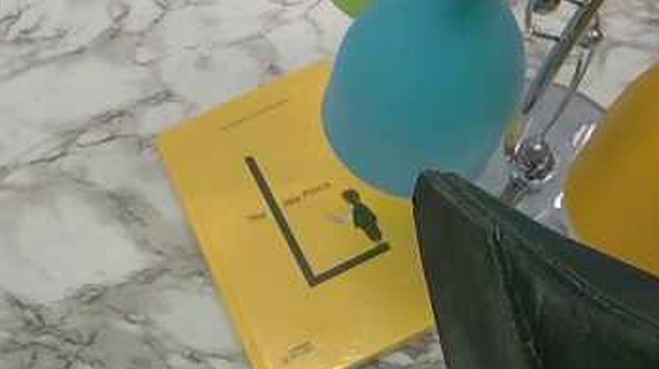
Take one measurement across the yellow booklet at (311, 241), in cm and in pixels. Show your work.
Real size ≈ 21.2 cm
Opposite edges: (248, 94), (363, 360)
Apparent size = √((363 − 248)² + (360 − 94)²) = 290 px
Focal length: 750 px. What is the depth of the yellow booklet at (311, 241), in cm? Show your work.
Distance from the camera = focal length × real size ÷ apparent size = 750 × 21.2 ÷ 290 = 54.8 cm
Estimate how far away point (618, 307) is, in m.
0.080
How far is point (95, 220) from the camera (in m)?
0.557
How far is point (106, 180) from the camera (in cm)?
57.4
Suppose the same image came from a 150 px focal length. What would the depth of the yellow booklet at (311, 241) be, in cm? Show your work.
Distance from the camera = focal length × real size ÷ apparent size = 150 × 21.2 ÷ 290 = 11.0 cm
